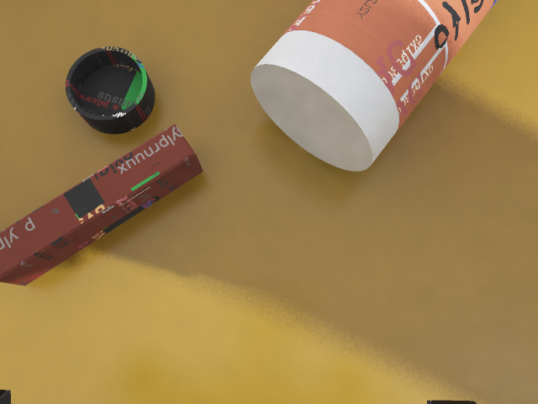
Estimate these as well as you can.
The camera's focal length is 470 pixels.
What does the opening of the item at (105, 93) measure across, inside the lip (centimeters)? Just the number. 2.7
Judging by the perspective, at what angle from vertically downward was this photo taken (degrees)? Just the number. 15
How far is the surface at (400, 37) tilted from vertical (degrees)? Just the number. 67
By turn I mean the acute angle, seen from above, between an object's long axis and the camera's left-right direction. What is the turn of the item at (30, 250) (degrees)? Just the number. 35
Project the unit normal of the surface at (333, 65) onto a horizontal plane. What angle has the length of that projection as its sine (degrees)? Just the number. 1
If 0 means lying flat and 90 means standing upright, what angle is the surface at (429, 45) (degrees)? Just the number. 45
